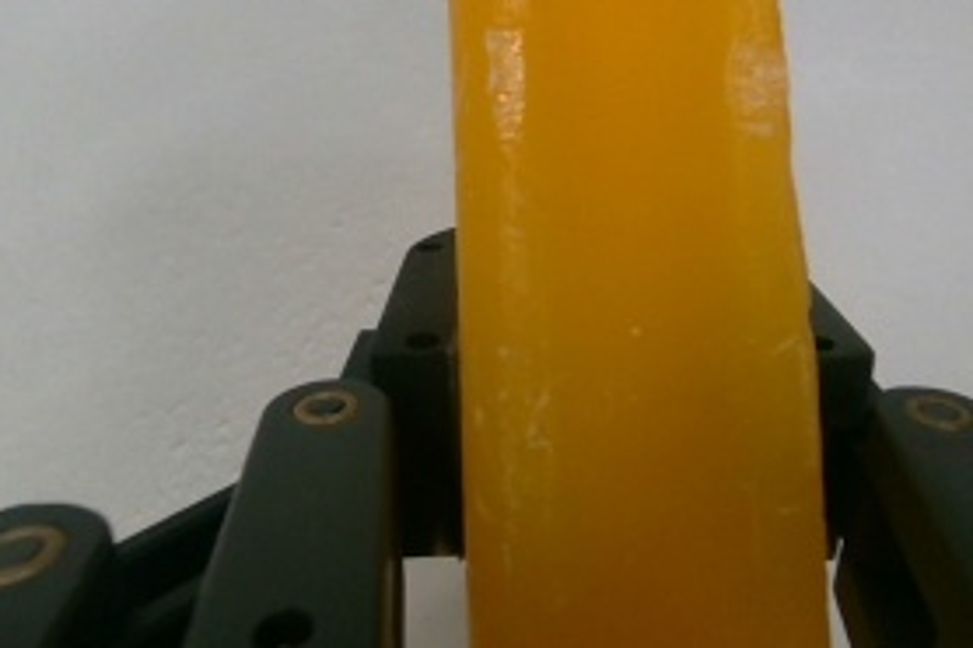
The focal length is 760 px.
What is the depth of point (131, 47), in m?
0.164
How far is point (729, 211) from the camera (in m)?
0.075
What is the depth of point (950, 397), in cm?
7.9
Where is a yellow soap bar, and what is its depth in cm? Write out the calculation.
Location: (638, 369)
Endpoints: (460, 318), (806, 303)
Apparent size = √((806 - 460)² + (318 - 303)²) = 346 px
Real size ≈ 3.4 cm
Depth = focal length × real size / apparent size = 760 × 3.4 / 346 = 7.5 cm
